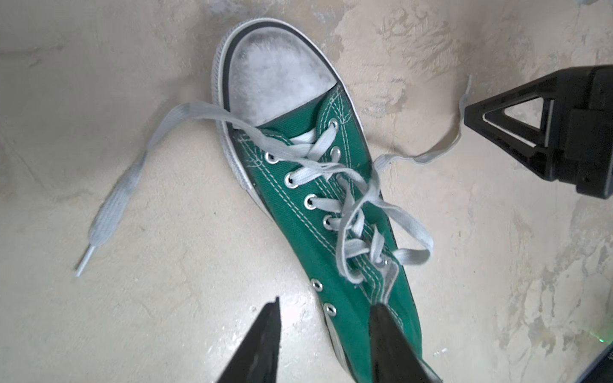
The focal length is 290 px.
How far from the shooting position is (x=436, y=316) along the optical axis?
0.264 metres

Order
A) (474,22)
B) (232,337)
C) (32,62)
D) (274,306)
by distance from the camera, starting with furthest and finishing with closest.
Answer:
(474,22) → (232,337) → (32,62) → (274,306)

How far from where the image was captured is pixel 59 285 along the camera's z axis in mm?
186

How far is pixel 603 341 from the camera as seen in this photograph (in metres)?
0.335

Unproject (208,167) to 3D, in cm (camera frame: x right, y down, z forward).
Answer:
(-6.5, -1.6, 19.7)

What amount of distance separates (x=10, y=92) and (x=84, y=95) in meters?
0.034

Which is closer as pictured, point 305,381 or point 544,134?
point 544,134

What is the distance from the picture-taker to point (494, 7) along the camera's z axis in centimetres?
24.4

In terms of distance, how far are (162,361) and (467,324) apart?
0.835 ft

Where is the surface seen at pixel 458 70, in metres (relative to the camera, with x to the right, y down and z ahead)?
(0.139, -0.104, 0.241)

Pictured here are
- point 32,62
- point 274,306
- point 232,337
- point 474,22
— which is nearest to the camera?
point 274,306

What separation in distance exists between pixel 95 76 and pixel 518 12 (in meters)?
0.360

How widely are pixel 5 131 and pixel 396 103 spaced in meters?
0.252

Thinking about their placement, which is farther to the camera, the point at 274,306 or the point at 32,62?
the point at 32,62

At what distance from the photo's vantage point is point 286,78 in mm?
162

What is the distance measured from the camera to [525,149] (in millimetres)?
190

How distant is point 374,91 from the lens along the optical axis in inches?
8.72

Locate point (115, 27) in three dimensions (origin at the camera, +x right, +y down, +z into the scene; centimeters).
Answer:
(-11.6, -9.4, 17.3)

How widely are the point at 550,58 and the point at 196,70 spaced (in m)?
0.344

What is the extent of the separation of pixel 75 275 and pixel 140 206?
5.0cm

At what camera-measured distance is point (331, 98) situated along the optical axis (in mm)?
175

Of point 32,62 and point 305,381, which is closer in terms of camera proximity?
point 32,62

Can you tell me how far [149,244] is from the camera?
195 millimetres
